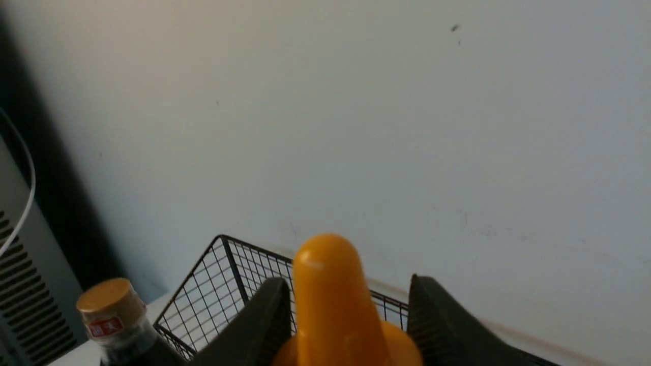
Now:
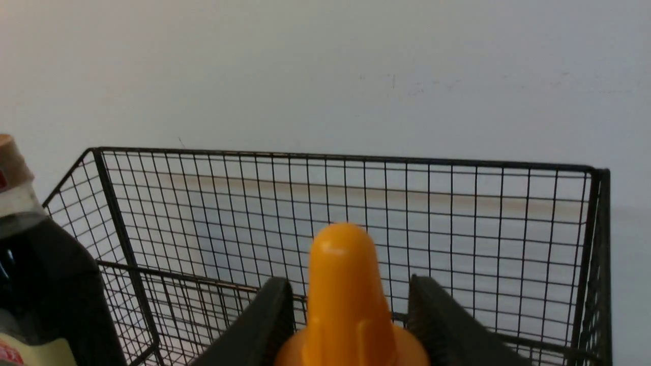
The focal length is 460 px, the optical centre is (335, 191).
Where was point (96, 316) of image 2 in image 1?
out of view
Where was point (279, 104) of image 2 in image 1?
[363, 219]
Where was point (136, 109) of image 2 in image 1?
[257, 197]
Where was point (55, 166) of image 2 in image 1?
[209, 223]
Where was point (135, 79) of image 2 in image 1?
[255, 175]
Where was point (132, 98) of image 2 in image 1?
[254, 189]
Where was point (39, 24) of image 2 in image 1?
[189, 122]
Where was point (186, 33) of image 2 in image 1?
[287, 149]
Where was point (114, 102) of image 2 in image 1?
[242, 188]
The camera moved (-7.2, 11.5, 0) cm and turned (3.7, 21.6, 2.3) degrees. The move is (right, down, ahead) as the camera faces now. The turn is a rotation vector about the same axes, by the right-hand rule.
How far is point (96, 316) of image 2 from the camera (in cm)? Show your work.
Same point in image 1: out of view, so can't triangulate
Estimated depth ~ 22.6 cm
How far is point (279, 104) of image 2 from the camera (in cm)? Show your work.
Same point in image 1: (363, 219)
Lens distortion: small
Corrected for the turn = (363, 219) rotated by (-3.7, -21.6, -2.3) degrees = (186, 254)
Disparity in y = 254 - 104 = 150 px
Pixels from centre = 254 - 191 = 63 px
Depth = (focal length * move down - pixels from centre * move ahead) / disparity = (460 * 11.5 - 63 * 0) / 150 = (5290 - 0) / 150 = 5290 / 150 = 35.3 cm
